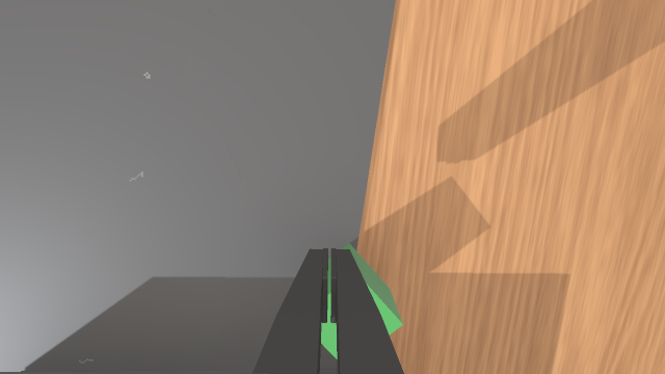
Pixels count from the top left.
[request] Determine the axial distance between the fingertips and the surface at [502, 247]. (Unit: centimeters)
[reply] approx. 4 centimeters
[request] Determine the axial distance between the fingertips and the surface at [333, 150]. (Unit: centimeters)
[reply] approx. 3 centimeters
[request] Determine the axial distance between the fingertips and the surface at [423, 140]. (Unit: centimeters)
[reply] approx. 3 centimeters
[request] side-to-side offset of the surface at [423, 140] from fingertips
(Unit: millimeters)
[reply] right: 34 millimeters
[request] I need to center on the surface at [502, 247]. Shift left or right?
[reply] right
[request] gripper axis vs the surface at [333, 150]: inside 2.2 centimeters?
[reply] no
